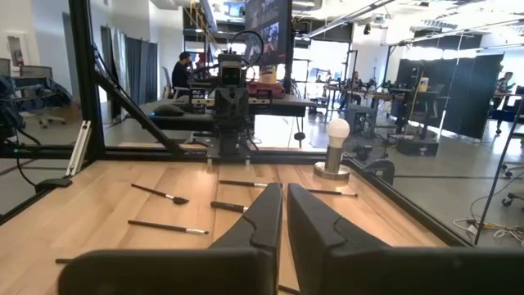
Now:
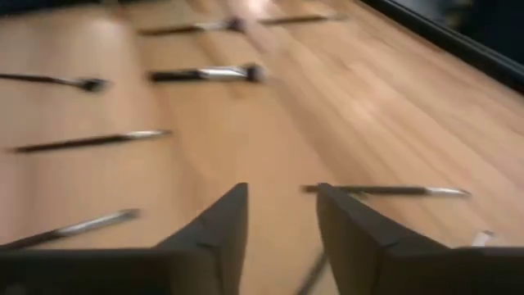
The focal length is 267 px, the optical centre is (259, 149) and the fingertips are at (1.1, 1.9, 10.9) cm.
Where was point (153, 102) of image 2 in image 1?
[209, 217]
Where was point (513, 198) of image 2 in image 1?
out of view
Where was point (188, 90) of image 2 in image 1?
[231, 216]
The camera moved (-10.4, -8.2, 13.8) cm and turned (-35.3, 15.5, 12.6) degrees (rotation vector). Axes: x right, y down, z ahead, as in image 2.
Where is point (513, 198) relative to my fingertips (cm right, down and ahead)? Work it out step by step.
In image 1: out of view, so can't triangulate
Depth ≈ 22.4 cm
Right of the camera ≈ 21.6 cm
Down from the camera ≈ 4.2 cm
Offset = (right, down, depth) − fingertips = (21.6, 4.2, 22.4) − (1.1, 1.9, 10.9) = (20.5, 2.3, 11.5) cm
Is that point where the fingertips would close? no
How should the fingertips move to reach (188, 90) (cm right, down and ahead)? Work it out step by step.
In image 1: (231, 216)
Lens distortion: small
Without the rotation = (231, 216) rotated by (35.3, -15.5, -12.6) degrees = (147, 59)
Shift in x = 147 − 188 = -41 px
Pixels from centre = 147 − 259 = -112 px
Depth = (focal length × move right − pixels from centre × move ahead) / shift = (267 × (-10.4) − (-112) × 13.8) / (-41) = (-2776.8 − (-1545.6)) / (-41) = -1231.2 / (-41) = 30.0 cm
Right of the camera = (x − centre x) × depth / focal length = (188 − 259) × 30.0 / 267 = -8.0 cm
Down from the camera = (y − centre y) × depth / focal length = (90 − 149) × 30.0 / 267 = -6.6 cm
Offset = (right, down, depth) − fingertips = (-8.0, -6.6, 30.0) − (1.1, 1.9, 10.9) = (-9.1, -8.5, 19.1) cm
Is that point where the fingertips would close? no
